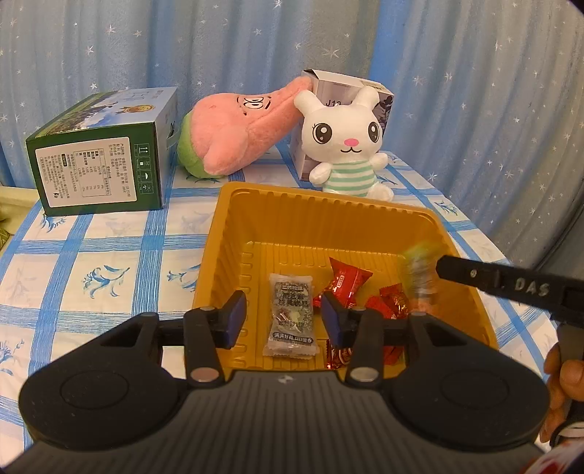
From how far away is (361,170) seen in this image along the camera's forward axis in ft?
1.216

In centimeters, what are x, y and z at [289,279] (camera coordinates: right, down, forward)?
(0.4, 4.7, 26.6)

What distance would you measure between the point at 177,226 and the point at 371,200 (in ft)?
0.801

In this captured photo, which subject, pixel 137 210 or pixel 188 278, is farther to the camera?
pixel 137 210

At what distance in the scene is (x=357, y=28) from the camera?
45.6 cm

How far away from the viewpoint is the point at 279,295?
0.818 feet

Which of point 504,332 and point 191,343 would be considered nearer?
point 191,343

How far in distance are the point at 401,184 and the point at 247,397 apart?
21.99 inches

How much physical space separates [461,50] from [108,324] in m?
0.857

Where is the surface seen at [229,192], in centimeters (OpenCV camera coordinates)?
(-5.9, -4.1, 28.3)

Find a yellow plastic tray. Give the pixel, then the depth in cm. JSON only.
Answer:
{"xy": [328, 218], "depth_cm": 31.6}

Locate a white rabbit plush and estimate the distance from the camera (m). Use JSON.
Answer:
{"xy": [347, 145], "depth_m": 0.353}

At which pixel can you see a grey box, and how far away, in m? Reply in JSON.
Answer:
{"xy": [328, 84], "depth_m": 0.371}

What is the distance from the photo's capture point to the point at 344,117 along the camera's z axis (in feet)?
1.132

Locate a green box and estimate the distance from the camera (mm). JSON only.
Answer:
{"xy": [102, 160], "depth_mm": 283}

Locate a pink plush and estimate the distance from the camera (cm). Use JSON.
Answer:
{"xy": [237, 134], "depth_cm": 37.0}

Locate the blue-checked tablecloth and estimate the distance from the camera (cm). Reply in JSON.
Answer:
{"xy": [91, 248], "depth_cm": 27.5}

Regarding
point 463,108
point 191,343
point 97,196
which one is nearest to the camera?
point 191,343

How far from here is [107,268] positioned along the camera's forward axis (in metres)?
0.260

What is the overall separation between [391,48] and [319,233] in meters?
0.551

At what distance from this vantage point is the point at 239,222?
0.977ft

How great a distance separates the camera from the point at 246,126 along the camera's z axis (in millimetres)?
392

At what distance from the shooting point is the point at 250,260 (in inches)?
11.95
